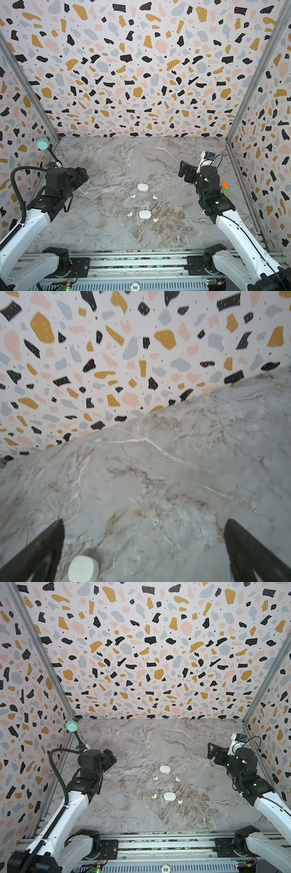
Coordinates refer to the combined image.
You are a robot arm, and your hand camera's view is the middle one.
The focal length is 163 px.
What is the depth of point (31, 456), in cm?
70.4
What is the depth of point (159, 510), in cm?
34.6
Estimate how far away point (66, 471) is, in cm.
54.9
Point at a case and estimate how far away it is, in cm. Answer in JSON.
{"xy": [83, 569], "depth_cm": 31.0}
